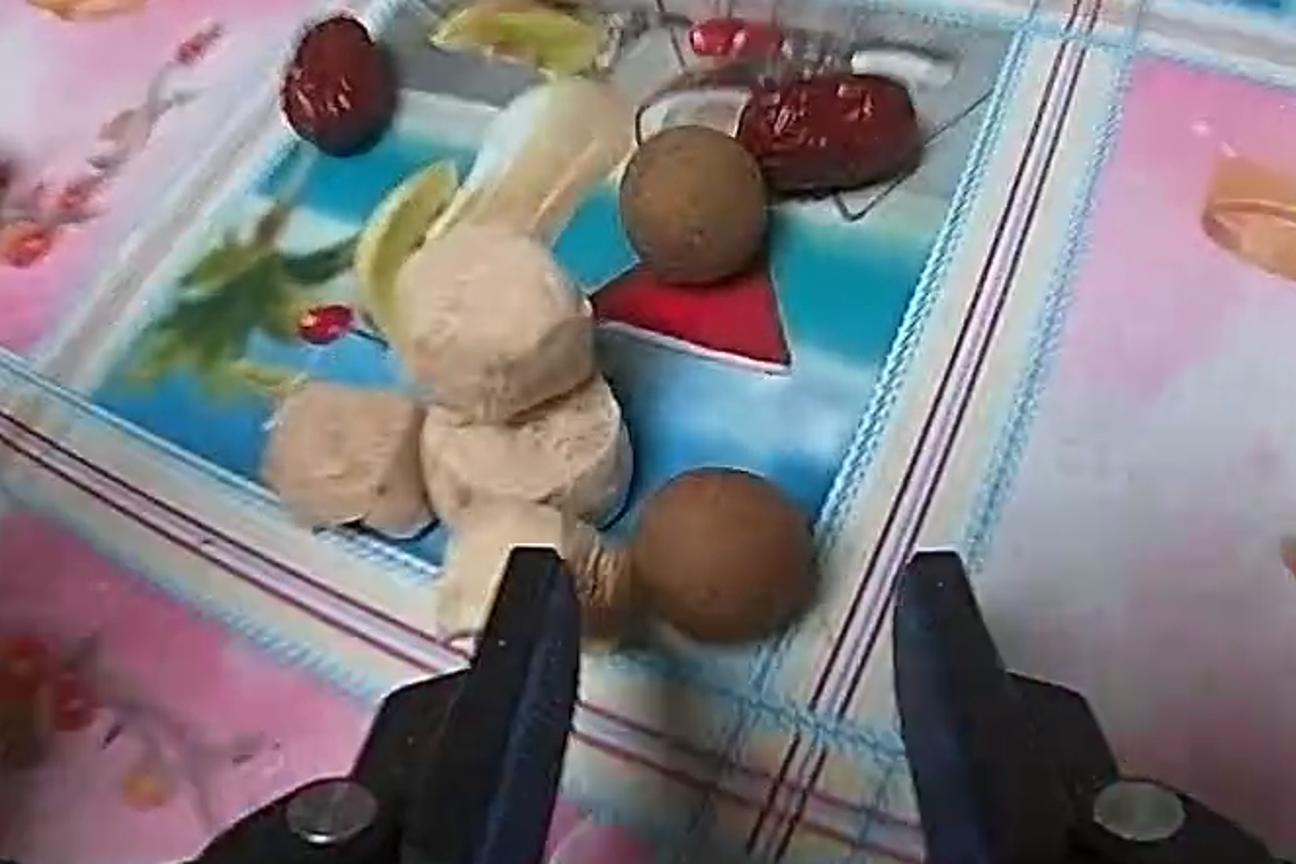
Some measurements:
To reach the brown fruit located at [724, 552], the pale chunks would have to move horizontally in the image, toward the right.
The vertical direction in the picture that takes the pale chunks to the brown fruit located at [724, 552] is down.
